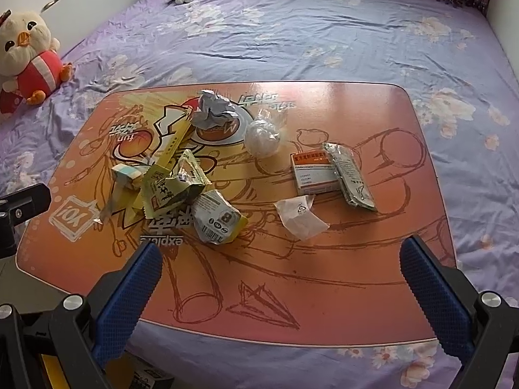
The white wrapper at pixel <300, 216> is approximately 3.1 centimeters in width.
